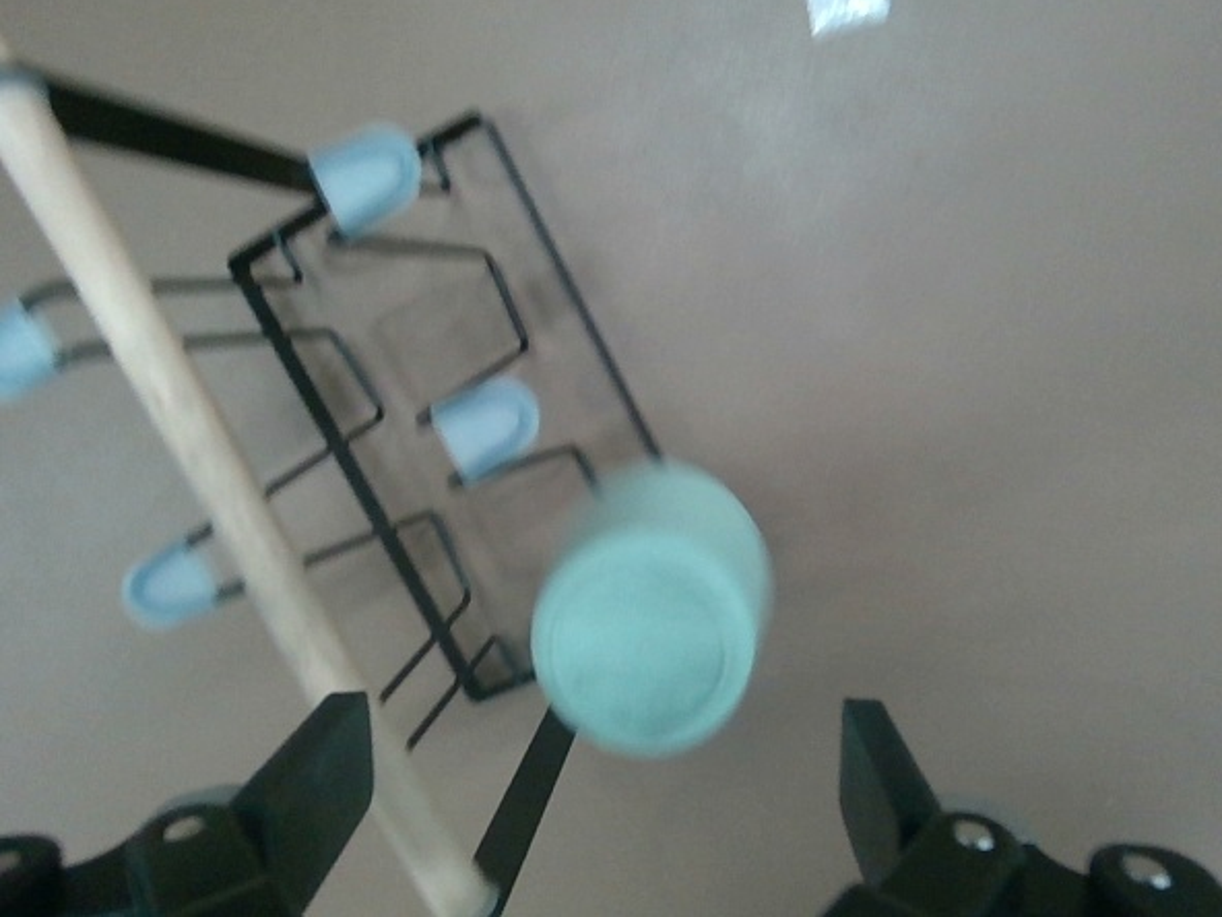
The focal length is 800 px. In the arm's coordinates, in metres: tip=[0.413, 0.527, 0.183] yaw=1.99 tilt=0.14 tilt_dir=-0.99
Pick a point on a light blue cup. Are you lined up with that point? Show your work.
Light blue cup: at (653, 606)
Going straight down, the gripper lands at: (652, 613)
Gap right in the picture ≈ 0.001 m
Gap up in the picture ≈ 0.002 m
Picture right, in the arm's axes = (cos(yaw), sin(yaw)) = (cos(1.99), sin(1.99)) = (-0.407, 0.913)
Picture up, in the arm's axes = (-sin(yaw), cos(yaw)) = (-0.913, -0.407)
Move = gap right × picture right + gap up × picture up = 0.001 × (-0.407, 0.913) + 0.002 × (-0.913, -0.407) = (-0.002, 0.000) m
Goal = tip + move = (0.413, 0.527) + (-0.002, 0.000) = (0.411, 0.527) m
Distance to move = √((-0.002)² + 0.000²) = 0.002 m
Lined up (within 0.02 m)? 0.002 < 0.02, so yes
